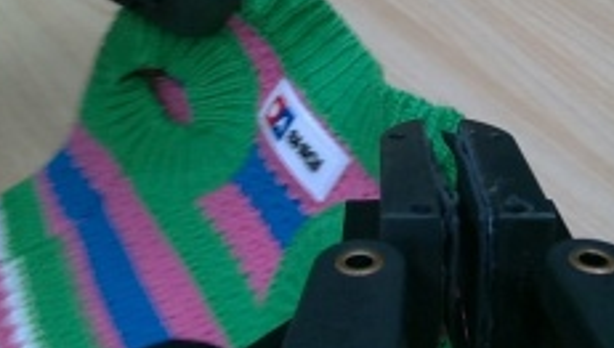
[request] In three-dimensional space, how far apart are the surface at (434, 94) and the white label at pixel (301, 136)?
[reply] Approximately 104 mm.
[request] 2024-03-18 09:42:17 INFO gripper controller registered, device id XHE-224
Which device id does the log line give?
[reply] Device id XHE-224
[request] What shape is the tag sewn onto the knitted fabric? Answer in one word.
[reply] Rectangular
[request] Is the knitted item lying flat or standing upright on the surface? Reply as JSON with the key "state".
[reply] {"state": "lying flat"}
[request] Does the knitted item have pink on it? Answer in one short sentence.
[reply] Yes, it has pink on it.
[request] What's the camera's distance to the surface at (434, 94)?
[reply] It's about 242 mm away.
